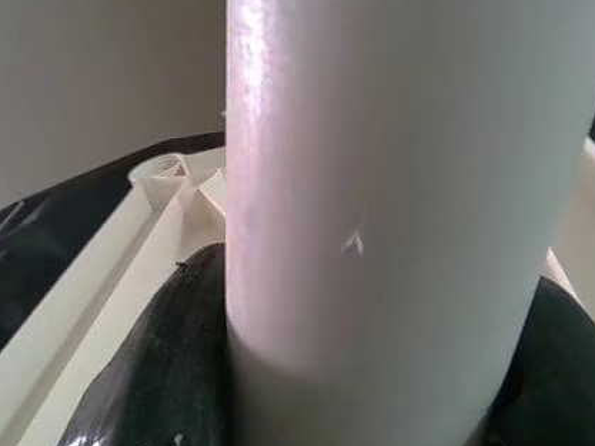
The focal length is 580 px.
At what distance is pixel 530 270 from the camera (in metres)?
0.06

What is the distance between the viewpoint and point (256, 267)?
0.06 m

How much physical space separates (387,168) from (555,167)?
0.059ft

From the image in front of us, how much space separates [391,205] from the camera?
0.180ft

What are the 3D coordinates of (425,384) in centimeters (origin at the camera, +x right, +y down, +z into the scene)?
(1.4, 1.7, 6.1)

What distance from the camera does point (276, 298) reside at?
6.1 centimetres

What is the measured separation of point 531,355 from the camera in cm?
6.5

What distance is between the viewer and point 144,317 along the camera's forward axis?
0.237ft

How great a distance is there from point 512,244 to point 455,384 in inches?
0.65

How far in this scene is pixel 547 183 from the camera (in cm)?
5.8

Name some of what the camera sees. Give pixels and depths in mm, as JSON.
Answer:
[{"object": "leg", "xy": [381, 166], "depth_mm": 54}]

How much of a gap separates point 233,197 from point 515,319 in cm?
3.4

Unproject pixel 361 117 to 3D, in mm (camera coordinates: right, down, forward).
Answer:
(6, -10, 54)

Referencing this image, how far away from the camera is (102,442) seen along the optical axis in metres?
0.06

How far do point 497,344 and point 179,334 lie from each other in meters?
0.04
